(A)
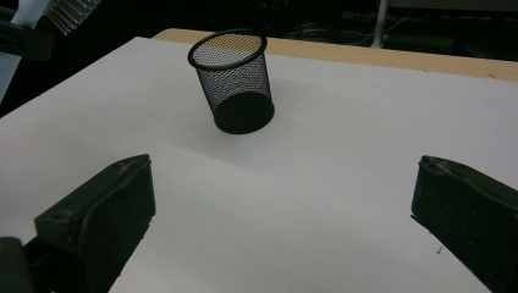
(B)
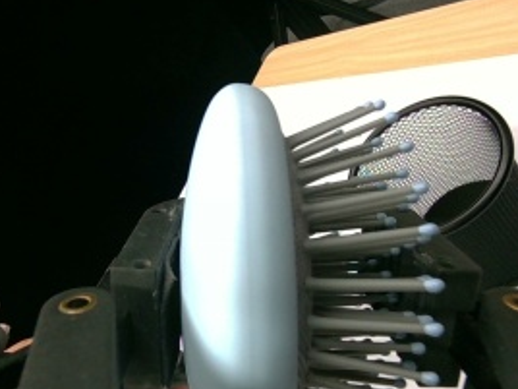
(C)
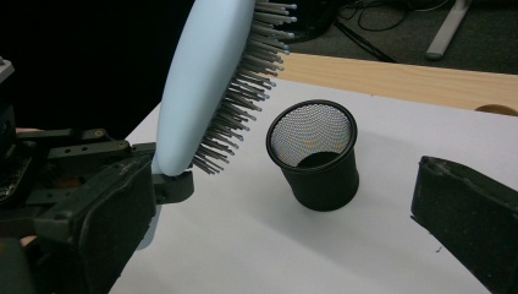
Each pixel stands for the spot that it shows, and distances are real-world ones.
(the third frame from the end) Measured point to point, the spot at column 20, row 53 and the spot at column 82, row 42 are 49 inches apart.
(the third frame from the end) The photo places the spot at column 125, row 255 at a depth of 3 inches.
